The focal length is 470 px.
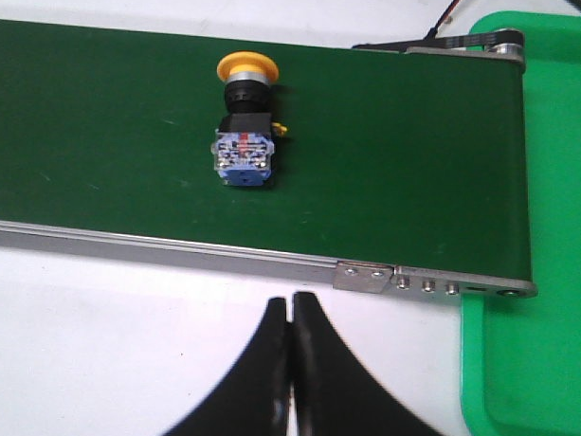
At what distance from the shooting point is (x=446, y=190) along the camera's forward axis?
0.283 metres

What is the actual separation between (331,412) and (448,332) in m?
0.280

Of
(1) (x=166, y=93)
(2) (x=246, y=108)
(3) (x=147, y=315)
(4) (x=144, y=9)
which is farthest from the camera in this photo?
(4) (x=144, y=9)

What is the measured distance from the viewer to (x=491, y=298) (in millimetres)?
325

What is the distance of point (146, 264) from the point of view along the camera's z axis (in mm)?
345

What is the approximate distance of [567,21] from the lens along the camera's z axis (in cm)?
36.3

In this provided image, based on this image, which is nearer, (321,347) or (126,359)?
(321,347)

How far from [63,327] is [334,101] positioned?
0.800 feet

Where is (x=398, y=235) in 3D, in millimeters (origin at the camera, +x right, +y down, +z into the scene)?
(63, 10, 275)

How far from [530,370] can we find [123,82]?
0.328 meters

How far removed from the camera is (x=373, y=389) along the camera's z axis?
74 millimetres

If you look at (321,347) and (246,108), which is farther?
(246,108)

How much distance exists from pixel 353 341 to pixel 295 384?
237 millimetres

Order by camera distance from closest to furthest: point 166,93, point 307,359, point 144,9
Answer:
point 307,359, point 166,93, point 144,9

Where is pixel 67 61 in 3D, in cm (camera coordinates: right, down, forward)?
(-15.3, -10.8, 31.9)

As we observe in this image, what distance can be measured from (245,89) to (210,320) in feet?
0.528

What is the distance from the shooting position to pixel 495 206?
278 mm

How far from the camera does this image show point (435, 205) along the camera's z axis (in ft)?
0.919

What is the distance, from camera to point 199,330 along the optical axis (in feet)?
1.079

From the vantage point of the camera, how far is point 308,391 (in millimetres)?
78

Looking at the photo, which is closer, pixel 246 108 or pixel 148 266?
pixel 246 108

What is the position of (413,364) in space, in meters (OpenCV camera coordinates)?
(0.082, 0.098, 0.317)
